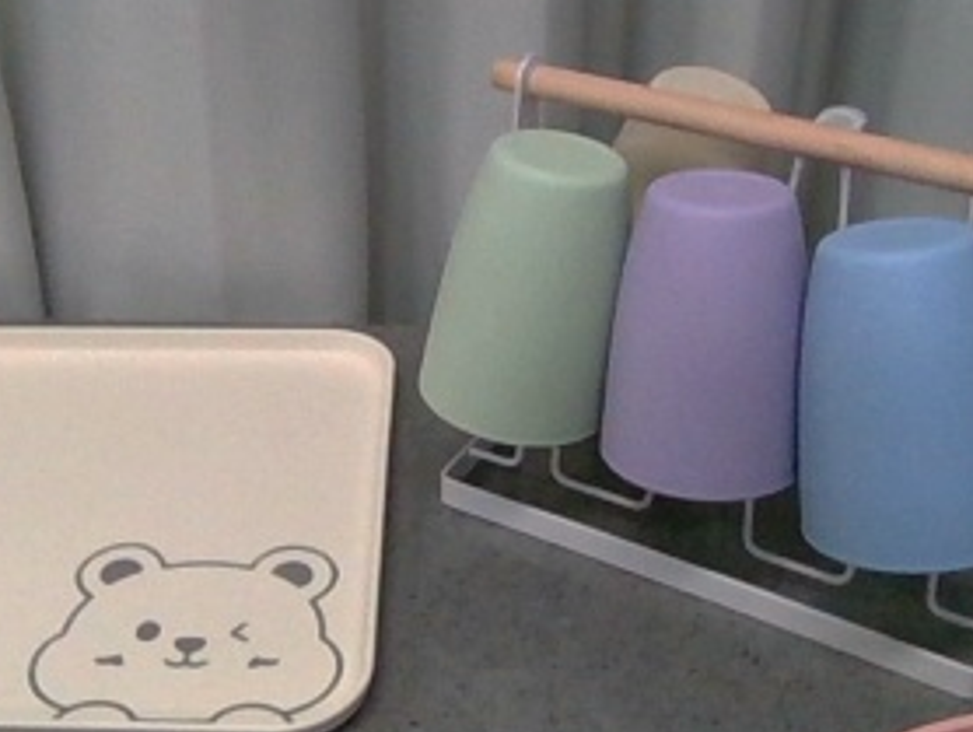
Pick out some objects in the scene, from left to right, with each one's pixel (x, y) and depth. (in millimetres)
1. plastic cup: [516, 344], 534 mm
2. plastic cup: [649, 148], 552 mm
3. plastic cup: [701, 376], 496 mm

